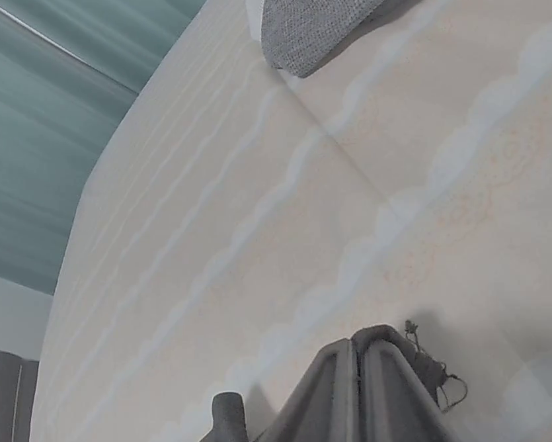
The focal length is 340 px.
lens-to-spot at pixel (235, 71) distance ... 351 millimetres.
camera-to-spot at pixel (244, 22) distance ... 423 millimetres.
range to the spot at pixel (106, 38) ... 1267 millimetres.
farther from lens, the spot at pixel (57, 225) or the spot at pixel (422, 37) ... The spot at pixel (57, 225).
